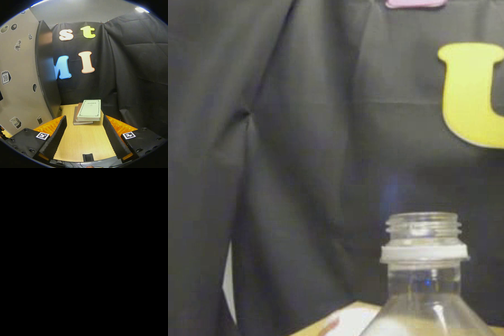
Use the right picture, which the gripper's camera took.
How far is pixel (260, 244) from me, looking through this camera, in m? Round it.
1.01 m, roughly.
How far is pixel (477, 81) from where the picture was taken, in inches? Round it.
Approximately 33 in.
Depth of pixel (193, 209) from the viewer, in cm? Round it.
I'd estimate 91 cm.
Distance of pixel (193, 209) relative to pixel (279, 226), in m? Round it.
Looks like 0.25 m.
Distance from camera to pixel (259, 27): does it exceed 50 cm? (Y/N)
Y
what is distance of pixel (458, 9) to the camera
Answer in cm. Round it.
96 cm from the camera.
